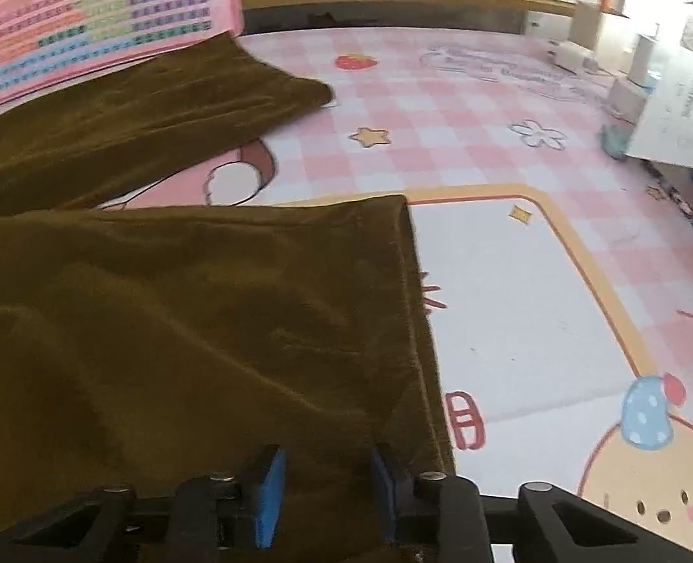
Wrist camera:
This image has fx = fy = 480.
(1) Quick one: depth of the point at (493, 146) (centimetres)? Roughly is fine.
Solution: It's about 31 cm away.
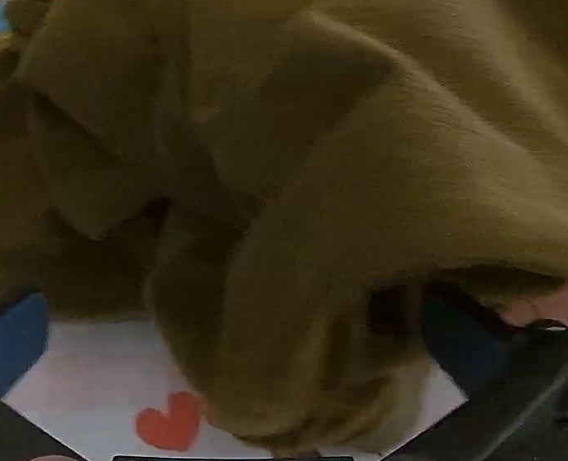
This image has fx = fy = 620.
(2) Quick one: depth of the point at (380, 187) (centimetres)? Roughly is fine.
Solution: It's about 9 cm away.
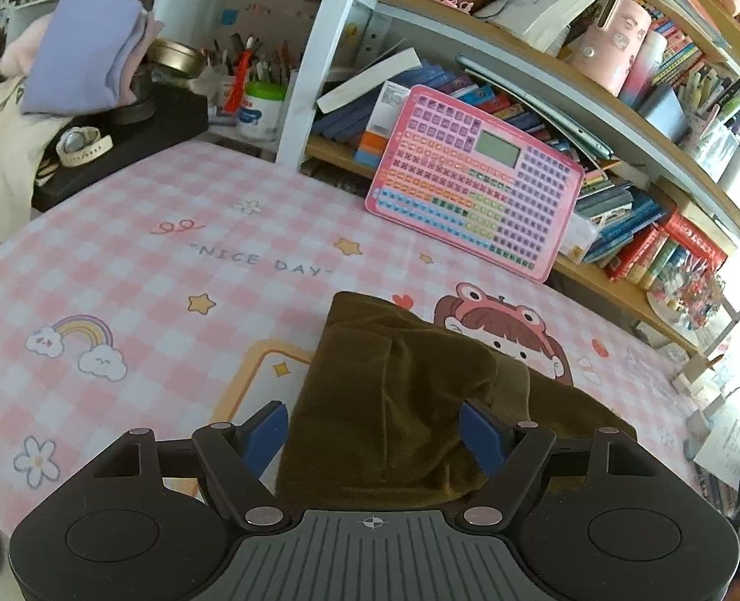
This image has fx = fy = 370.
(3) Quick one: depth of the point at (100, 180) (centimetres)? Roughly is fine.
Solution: It's about 39 cm away.
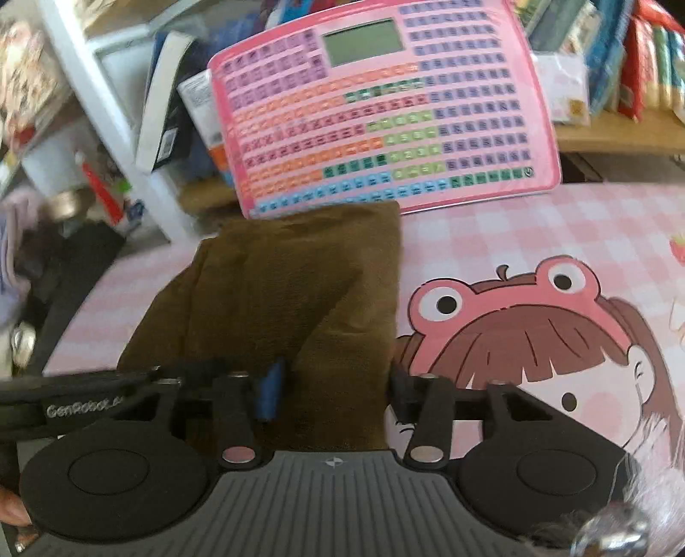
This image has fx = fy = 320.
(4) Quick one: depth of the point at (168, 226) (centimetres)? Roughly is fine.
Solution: It's about 39 cm away.
